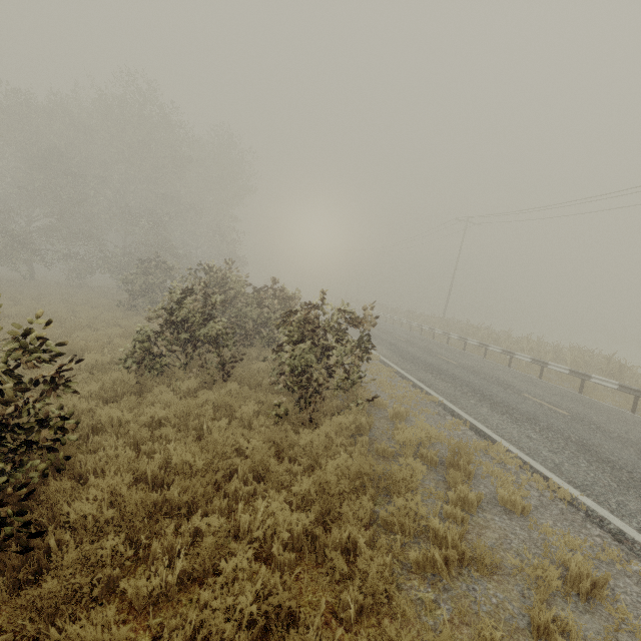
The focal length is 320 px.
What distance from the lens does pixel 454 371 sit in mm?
13789

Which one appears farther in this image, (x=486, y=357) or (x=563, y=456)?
(x=486, y=357)

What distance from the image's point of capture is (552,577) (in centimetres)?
349

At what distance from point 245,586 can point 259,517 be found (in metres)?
0.94

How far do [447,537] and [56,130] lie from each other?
34098 millimetres

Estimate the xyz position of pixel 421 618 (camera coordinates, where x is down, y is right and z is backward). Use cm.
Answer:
(311, 105, -334)

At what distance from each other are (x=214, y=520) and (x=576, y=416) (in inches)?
420

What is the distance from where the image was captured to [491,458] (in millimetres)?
6855

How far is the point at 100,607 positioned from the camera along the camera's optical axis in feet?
9.82

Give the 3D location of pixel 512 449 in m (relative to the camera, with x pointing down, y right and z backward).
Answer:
(2.85, 4.24, -7.09)

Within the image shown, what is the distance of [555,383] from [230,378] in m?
14.5

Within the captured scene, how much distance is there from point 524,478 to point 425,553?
3.47 m

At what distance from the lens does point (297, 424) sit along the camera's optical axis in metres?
6.91

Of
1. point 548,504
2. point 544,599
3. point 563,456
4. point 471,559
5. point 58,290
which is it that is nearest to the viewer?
point 544,599

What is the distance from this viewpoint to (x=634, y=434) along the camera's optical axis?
8750 millimetres

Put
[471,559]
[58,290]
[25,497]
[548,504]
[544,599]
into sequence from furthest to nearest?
[58,290], [548,504], [471,559], [544,599], [25,497]

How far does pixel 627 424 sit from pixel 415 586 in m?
10.1

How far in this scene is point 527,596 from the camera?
3648mm

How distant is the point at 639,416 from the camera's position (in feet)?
36.2

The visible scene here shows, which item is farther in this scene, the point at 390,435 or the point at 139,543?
the point at 390,435

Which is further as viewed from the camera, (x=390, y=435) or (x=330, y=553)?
(x=390, y=435)

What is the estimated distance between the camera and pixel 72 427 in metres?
4.18
